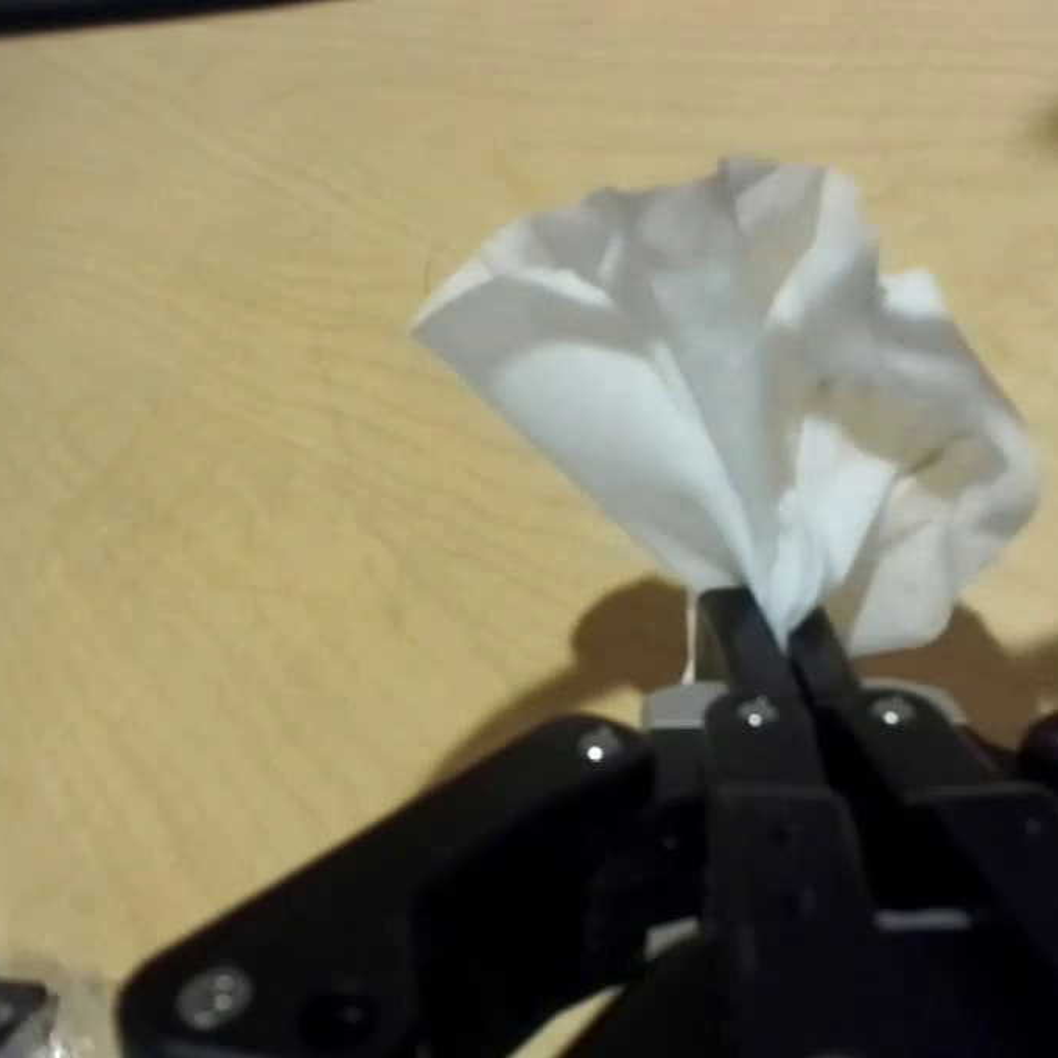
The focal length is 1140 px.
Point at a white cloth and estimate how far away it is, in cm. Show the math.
Position in the image: (738, 378)
Endpoints: (576, 206), (974, 573)
Size in pixels = √((974 - 576)² + (573 - 206)²) = 541 px
Physical size ≈ 7.6 cm
Distance = focal length × physical size / size in pixels = 1140 × 7.6 / 541 = 16.0 cm
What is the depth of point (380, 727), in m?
0.265
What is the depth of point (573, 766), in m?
0.116
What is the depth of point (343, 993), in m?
0.087
